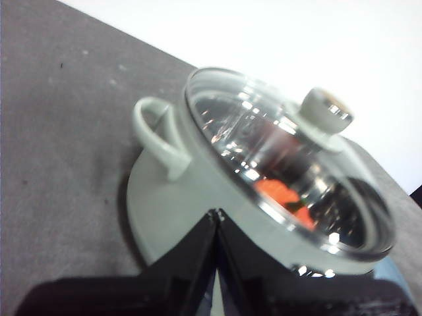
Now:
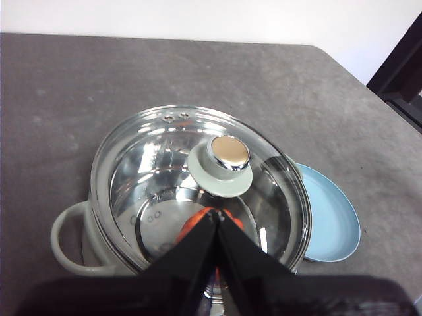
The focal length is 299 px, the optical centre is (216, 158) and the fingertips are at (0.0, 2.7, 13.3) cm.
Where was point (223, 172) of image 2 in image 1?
[326, 115]
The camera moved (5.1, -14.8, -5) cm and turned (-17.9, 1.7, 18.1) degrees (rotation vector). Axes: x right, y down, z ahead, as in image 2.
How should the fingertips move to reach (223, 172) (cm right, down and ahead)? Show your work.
In image 1: (326, 115)
Lens distortion: small
Without the rotation = (326, 115) rotated by (17.9, -1.7, -18.1) degrees = (292, -22)
Shift in y = -22 - 172 = -194 px
Pixels from centre = -22 - 158 = -180 px
Depth = (focal length × move down - pixels from centre × move ahead) / shift = (299 × (-14.8) - (-180) × (-5)) / (-194) = (-4425.2 - 900) / (-194) = -5325.2 / (-194) = 27.4 cm
Right of the camera = (x - centre x) × depth / focal length = (223 - 216) × 27.4 / 299 = 0.6 cm
Down from the camera = (y - centre y) × depth / focal length = (172 - 158) × 27.4 / 299 = 1.3 cm
Offset = (right, down, depth) - fingertips = (0.6, 1.3, 27.4) - (0.0, 2.7, 13.3) = (0.6, -1.4, 14.1) cm
Is that point where the fingertips would close? no
